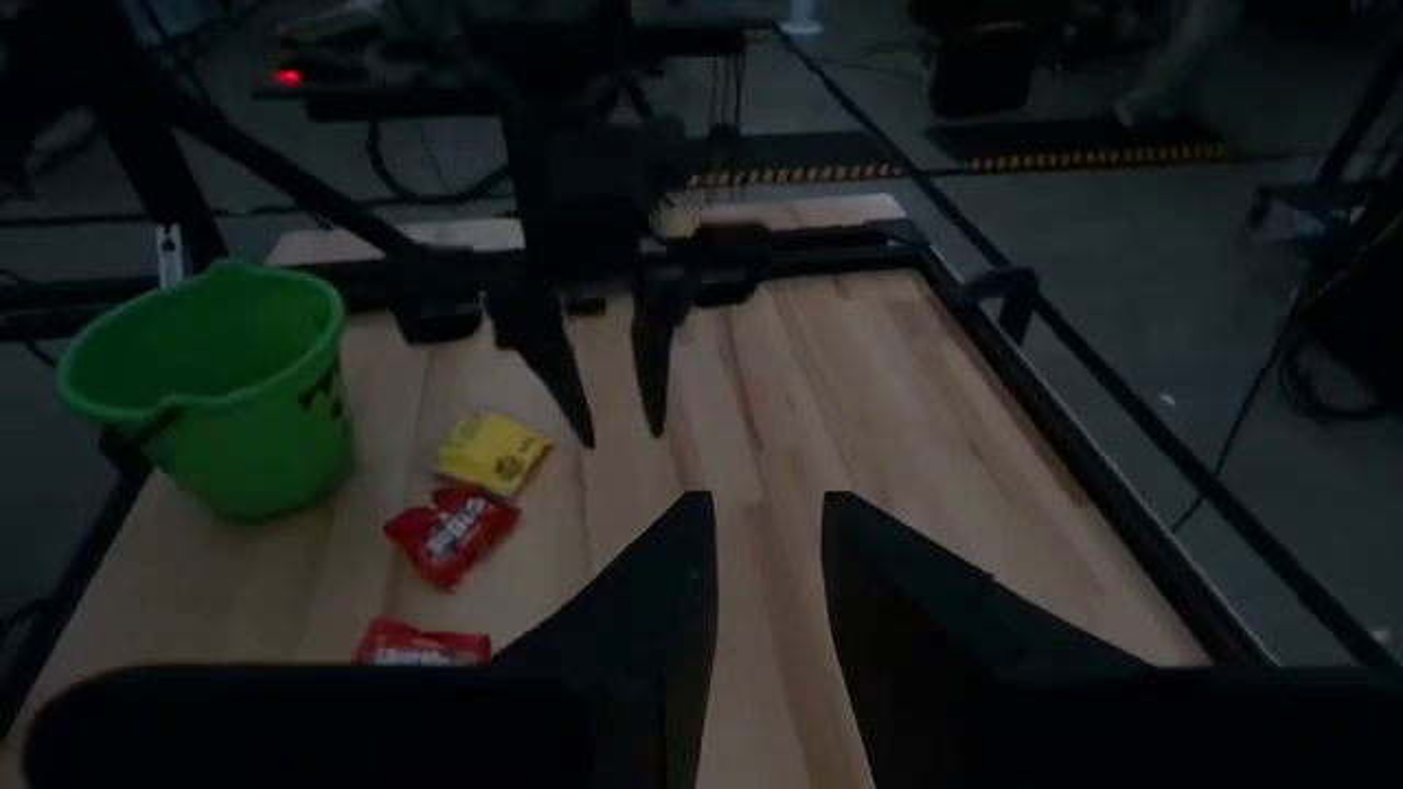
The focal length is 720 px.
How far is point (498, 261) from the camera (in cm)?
33.9
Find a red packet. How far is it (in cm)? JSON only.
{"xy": [446, 533], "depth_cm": 49.1}
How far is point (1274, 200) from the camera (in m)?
2.76
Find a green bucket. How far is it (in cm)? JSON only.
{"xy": [202, 369], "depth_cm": 52.7}
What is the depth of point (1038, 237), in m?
2.65
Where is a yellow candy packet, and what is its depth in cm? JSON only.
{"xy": [494, 450], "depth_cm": 55.7}
